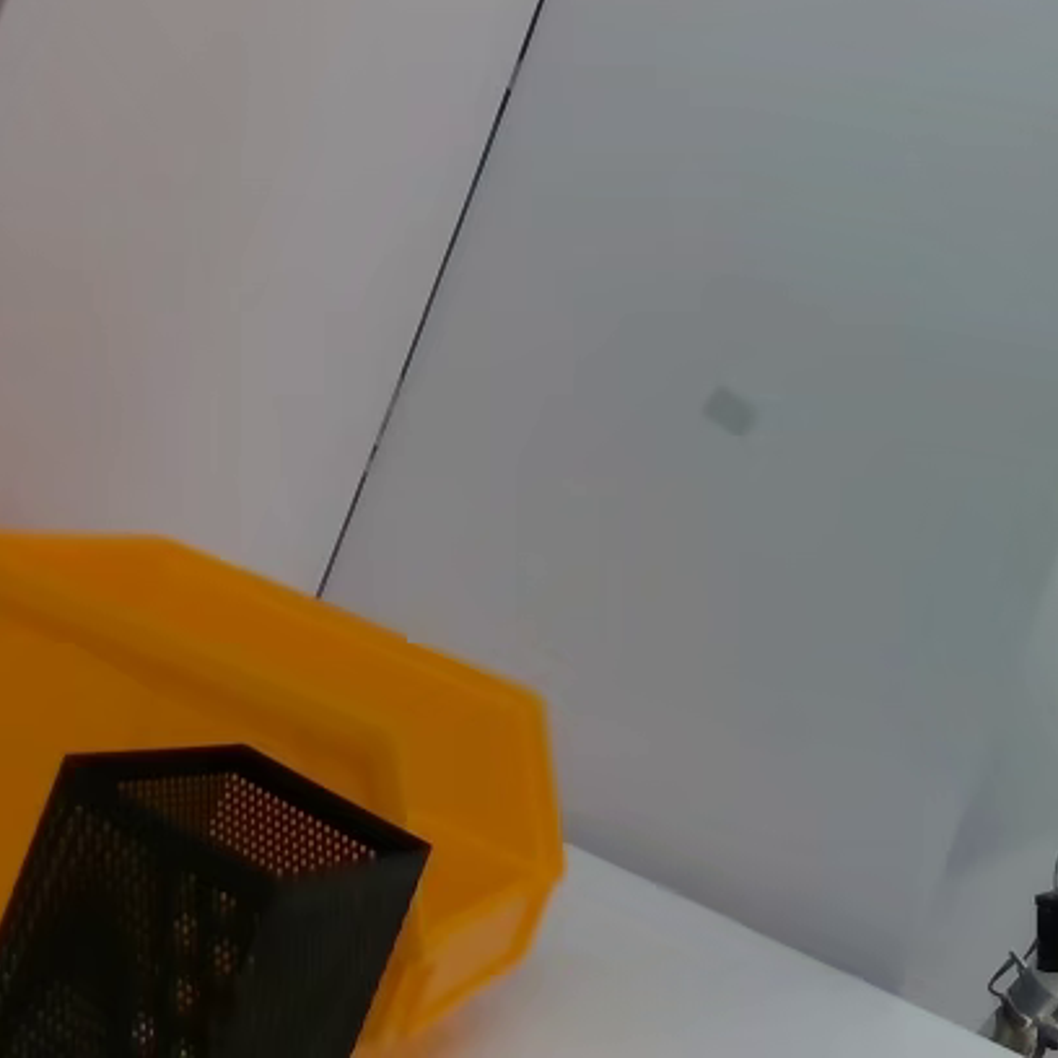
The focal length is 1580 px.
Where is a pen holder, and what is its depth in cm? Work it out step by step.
Position in the image: (185, 916)
Opposite edges: (6, 901), (413, 901)
Size in the image = 413 - 6 = 407 px
Physical size: about 10.0 cm
Depth = focal length * physical size / size in the image = 1580 * 10.0 / 407 = 38.8 cm
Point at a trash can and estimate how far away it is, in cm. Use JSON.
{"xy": [250, 698], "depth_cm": 50.8}
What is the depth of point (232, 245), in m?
0.723
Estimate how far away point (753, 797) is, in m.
0.883
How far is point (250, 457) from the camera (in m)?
0.801
